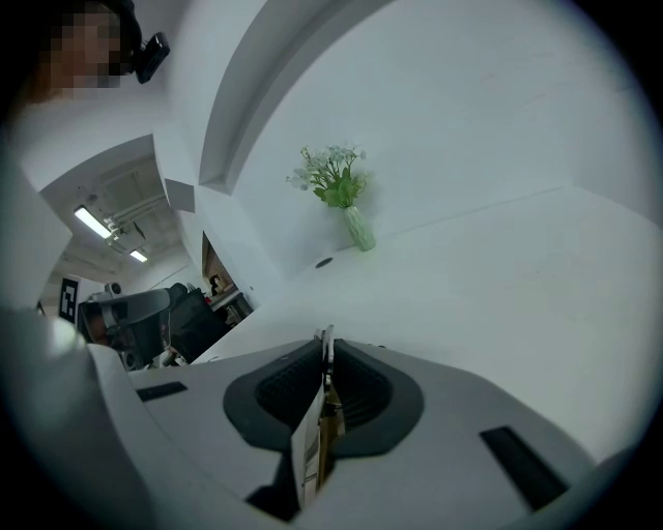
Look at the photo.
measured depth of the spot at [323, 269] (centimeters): 48.2
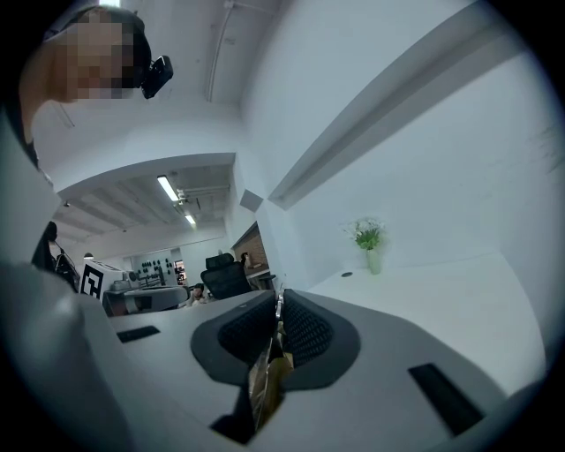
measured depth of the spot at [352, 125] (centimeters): 56.0
